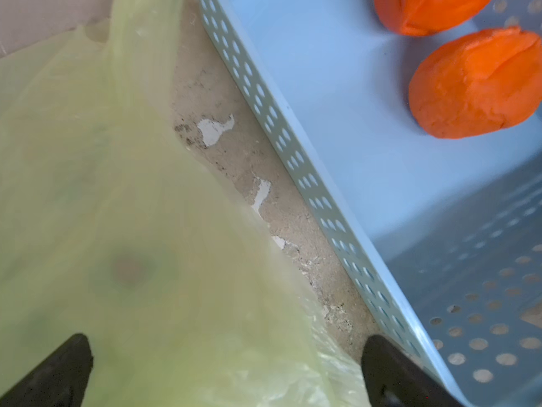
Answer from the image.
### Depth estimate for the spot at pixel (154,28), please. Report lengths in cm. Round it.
The camera is 22 cm from the spot at pixel (154,28).

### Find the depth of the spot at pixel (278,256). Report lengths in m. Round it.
Close to 0.22 m.

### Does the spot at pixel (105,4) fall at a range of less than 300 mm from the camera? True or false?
true

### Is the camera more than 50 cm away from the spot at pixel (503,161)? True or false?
false

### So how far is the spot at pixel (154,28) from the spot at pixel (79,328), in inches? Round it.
Around 9 in.

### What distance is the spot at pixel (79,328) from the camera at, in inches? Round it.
8 in or so.

